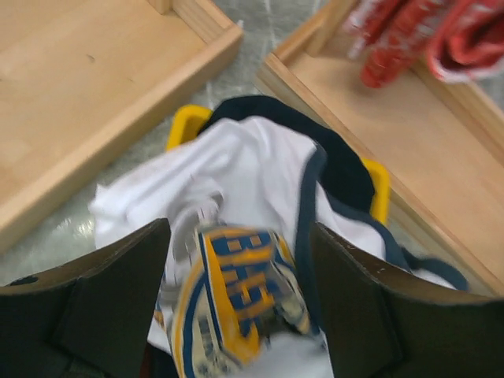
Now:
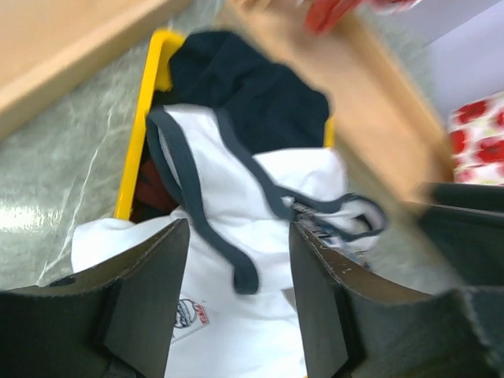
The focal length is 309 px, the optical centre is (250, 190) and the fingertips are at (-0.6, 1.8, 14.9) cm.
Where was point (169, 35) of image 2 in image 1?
[193, 112]
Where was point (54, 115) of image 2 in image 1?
[87, 195]
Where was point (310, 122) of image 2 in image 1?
[356, 195]
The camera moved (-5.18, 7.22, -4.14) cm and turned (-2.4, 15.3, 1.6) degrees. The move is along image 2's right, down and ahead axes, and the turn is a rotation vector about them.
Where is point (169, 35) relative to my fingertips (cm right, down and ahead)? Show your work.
Match in image 1: (193, 112)
Lens distortion: small
Corrected for the turn = (193, 112) rotated by (2.4, -15.3, -1.6) degrees = (97, 93)
Shift in x = 97 - 169 = -72 px
Pixels from centre = 97 - 250 = -153 px
Depth = (focal length * move right - pixels from centre * move ahead) / shift = (309 * (-5.18) - (-153) * (-4.14)) / (-72) = (-1600.62 - 633.42) / (-72) = -2234.04 / (-72) = 31.0 cm
Right of the camera ~ -8.2 cm
Down from the camera ~ -15.7 cm
Offset = (right, down, depth) - fingertips = (-8.2, -15.7, 31.0) - (-0.6, 1.8, 14.9) = (-7.6, -17.5, 16.1) cm
Between the fingers? no
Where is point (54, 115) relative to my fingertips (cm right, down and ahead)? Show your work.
Match in image 1: (87, 195)
Lens distortion: small
Corrected for the turn = (87, 195) rotated by (2.4, -15.3, -1.6) degrees = (-39, 188)
Shift in x = -39 - 54 = -93 px
Pixels from centre = -39 - 250 = -289 px
Depth = (focal length * move right - pixels from centre * move ahead) / shift = (309 * (-5.18) - (-289) * (-4.14)) / (-93) = (-1600.62 - 1196.46) / (-93) = -2797.08 / (-93) = 30.1 cm
Right of the camera ~ -19.4 cm
Down from the camera ~ -7.5 cm
Offset = (right, down, depth) - fingertips = (-19.4, -7.5, 30.1) - (-0.6, 1.8, 14.9) = (-18.8, -9.3, 15.2) cm
Between the fingers? no
